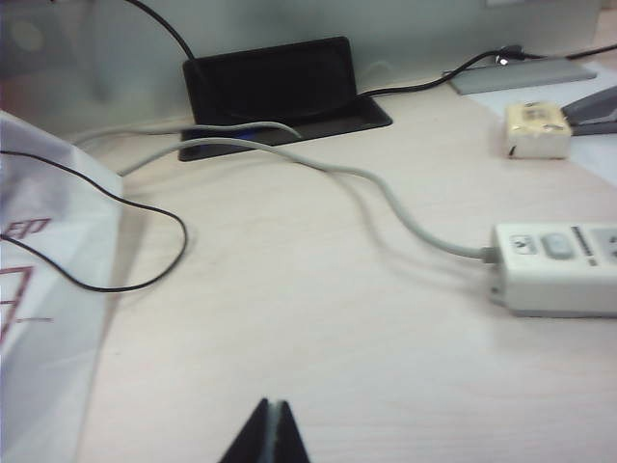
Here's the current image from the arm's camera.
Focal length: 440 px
How far is the button near (557, 248) laterally from where the fingertips are? Use a full sentence. The left-right offset of the button near (557, 248) with respect to the end effector is 152 millimetres right.
whats the distance gripper tips -> the power strip near (555, 269)
Reply in plain English. Straight-line range from the fingertips to the power strip near (555, 269): 215 millimetres.
Along the gripper's pointing direction, would the button near (557, 248) lie beyond a 100 millimetres advance? Return a boolean. True
